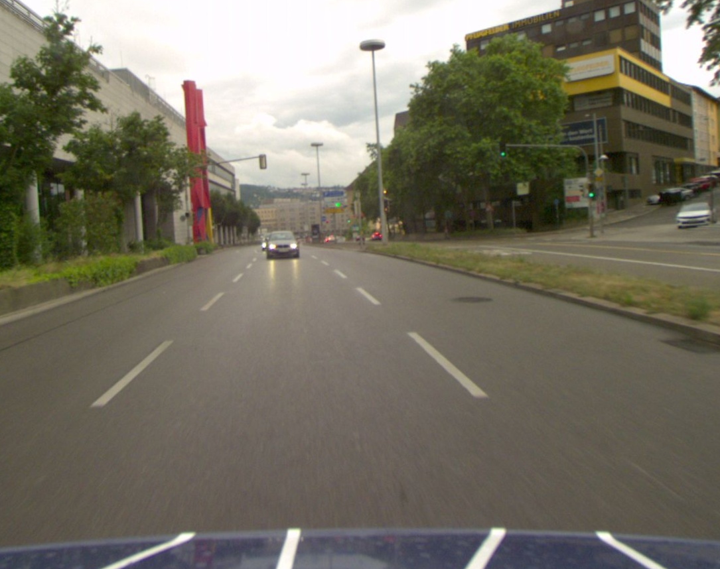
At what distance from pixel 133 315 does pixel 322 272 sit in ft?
30.0

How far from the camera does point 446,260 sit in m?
20.9

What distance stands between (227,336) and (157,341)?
3.39 ft

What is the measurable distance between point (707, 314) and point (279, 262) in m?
21.2

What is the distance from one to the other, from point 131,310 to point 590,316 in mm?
8674

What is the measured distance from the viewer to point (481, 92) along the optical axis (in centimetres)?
5408

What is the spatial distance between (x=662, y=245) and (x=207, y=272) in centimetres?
1930

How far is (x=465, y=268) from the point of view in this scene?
1789 cm

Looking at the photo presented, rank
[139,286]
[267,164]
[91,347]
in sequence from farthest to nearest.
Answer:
[267,164]
[139,286]
[91,347]

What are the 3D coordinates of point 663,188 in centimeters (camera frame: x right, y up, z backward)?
(3641, 1212, -7737)

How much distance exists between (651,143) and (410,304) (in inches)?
2820

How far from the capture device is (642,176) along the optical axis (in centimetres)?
6973

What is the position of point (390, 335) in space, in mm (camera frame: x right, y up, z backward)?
(380, -708, -8825)

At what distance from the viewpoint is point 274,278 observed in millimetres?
18871

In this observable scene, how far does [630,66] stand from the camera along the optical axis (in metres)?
66.7

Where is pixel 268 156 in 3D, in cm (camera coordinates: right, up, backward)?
(-615, 842, -3856)

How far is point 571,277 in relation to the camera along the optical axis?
13840 millimetres

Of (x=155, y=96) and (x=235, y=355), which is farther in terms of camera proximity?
(x=155, y=96)

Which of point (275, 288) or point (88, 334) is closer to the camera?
point (88, 334)

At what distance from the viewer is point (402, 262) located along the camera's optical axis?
23054 mm

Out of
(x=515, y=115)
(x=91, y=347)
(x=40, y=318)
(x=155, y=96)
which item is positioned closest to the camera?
(x=91, y=347)

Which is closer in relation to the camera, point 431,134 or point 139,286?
point 139,286

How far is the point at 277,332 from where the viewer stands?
9350 mm
